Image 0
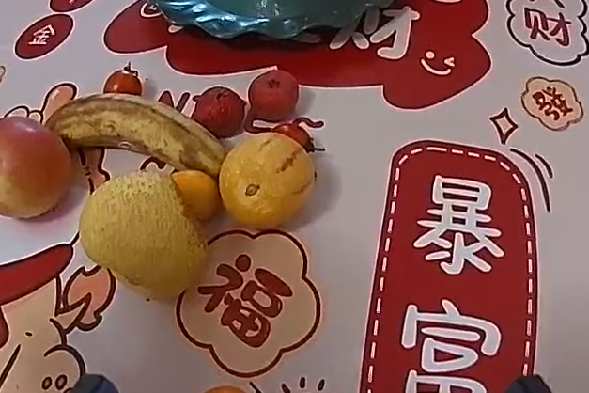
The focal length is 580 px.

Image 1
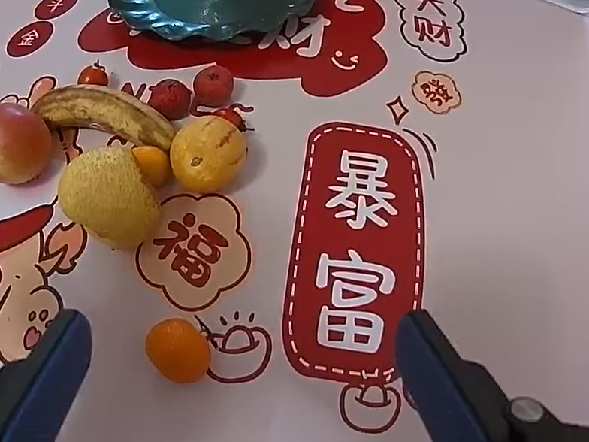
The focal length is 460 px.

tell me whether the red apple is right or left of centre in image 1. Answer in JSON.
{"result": "left"}
